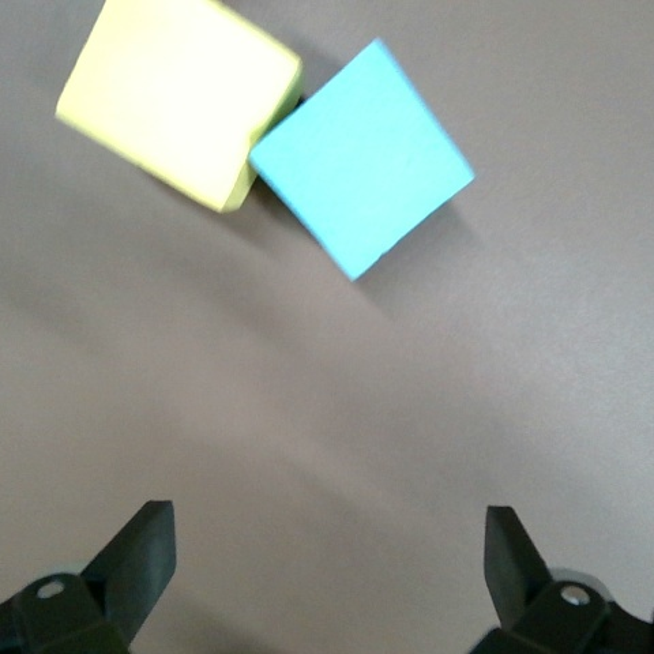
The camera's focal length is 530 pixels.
Q1. Along the approach axis, how far is the yellow block near (176, 85) ahead of the jaws in millimeters? Answer in JSON.
A1. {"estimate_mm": 25}

Q2. How far up or down in the gripper frame must the TCP shift to be aligned with the yellow block near (176, 85) in millimeters? Answer in JSON. Count up as positive.
A2. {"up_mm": 144}

Q3. How should the TCP move, along its own three axes, to reach the blue block near (361, 162) in millimeters? Answer in JSON. Use signs: + is right and up and forward.
A3. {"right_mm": 9, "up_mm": 120, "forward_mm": 34}

Q4. How far apart sideways are the gripper tips and the yellow block near (176, 85), and in what direction in millimeters? Answer in JSON. Positive means right.
A4. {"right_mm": -53}

